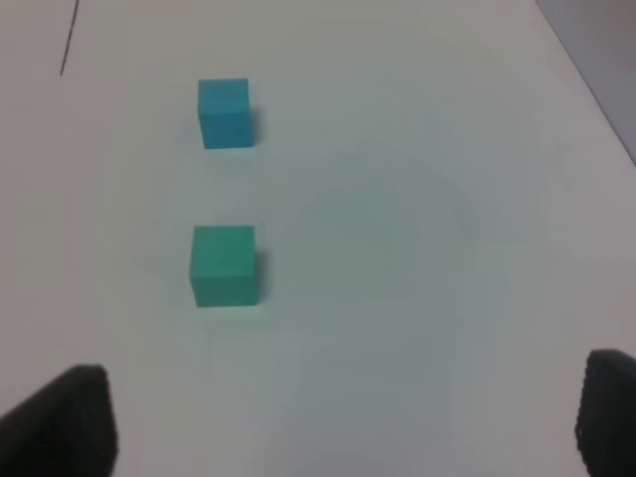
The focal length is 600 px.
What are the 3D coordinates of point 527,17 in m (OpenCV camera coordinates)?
(0.224, -0.240, 0.662)

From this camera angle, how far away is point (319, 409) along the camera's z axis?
1.217ft

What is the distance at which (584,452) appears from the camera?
0.12 m

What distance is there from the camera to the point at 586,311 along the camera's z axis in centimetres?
42.6

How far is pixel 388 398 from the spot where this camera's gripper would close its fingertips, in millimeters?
270

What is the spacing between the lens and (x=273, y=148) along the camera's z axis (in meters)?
0.51

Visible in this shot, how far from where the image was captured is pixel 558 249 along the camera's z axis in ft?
1.51

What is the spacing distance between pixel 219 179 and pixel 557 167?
11.20 inches

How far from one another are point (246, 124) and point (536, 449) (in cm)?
31.4

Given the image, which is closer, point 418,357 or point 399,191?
point 418,357

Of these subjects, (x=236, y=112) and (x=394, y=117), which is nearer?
(x=236, y=112)

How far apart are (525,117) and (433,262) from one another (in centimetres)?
19.7

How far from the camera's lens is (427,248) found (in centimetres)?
45.4

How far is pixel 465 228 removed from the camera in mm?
469

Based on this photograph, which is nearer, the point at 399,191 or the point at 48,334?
the point at 48,334

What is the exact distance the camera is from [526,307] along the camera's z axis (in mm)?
426

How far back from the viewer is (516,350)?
0.40m

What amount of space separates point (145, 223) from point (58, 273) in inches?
2.77

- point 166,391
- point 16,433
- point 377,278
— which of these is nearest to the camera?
point 16,433

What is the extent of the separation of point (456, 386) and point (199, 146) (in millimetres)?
284

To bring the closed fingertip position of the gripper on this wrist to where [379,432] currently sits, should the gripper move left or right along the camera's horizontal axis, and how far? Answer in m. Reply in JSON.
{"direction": "right", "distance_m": 0.033}

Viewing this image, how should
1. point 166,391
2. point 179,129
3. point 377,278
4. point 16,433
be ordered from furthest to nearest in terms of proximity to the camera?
point 179,129, point 377,278, point 166,391, point 16,433

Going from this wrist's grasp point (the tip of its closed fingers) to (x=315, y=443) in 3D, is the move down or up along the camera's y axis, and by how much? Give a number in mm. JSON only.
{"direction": "down", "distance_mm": 90}

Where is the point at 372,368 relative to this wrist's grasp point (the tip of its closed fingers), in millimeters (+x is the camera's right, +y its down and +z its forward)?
(31, 53, 270)

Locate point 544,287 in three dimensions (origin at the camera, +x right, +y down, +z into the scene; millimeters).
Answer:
(160, 35, 437)

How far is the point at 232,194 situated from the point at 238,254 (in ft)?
0.34

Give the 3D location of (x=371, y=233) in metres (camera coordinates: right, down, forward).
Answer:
(0.039, -0.005, 0.461)
